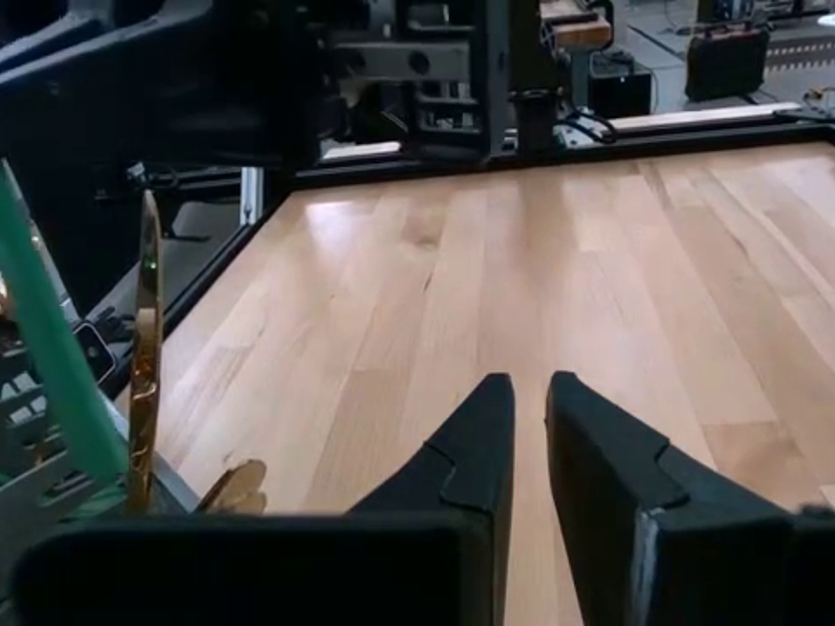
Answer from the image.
**Question:** How far to go forward till I'm level with the teal handle seen at (53, 364)? A rough figure will do.
**Answer:** approx. 4 centimeters

**Question:** is the teal handle seen at (53, 364) left of the jaws
Return a boolean.
**Answer:** true

